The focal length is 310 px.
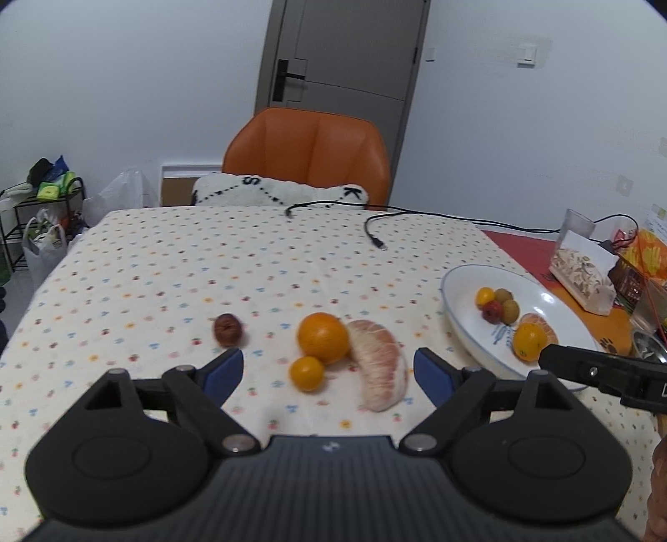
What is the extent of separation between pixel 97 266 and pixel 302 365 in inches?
11.00

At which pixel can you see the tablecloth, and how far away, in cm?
[167,271], 31.1 cm

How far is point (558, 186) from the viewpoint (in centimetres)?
80.0

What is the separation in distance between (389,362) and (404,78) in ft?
6.012

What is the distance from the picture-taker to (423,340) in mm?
284

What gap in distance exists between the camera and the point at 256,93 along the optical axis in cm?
137.7

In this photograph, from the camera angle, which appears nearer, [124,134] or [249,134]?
[249,134]

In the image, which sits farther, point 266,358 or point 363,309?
point 363,309

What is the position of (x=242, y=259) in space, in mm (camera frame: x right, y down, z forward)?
(-104, -22, 357)

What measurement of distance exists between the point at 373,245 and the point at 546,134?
0.910m

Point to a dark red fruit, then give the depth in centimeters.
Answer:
[228,329], 23.3 centimeters

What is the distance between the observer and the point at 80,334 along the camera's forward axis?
20.6cm

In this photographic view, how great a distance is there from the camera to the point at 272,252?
382 mm

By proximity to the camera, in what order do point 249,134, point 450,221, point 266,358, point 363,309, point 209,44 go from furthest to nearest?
point 209,44 > point 249,134 > point 450,221 > point 363,309 > point 266,358

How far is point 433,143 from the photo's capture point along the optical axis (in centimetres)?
145.4

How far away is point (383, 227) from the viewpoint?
0.513m

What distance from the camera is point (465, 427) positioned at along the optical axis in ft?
0.221

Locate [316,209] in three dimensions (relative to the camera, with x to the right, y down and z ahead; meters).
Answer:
(-0.025, -0.123, 0.542)

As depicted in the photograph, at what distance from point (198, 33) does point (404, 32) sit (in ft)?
3.754
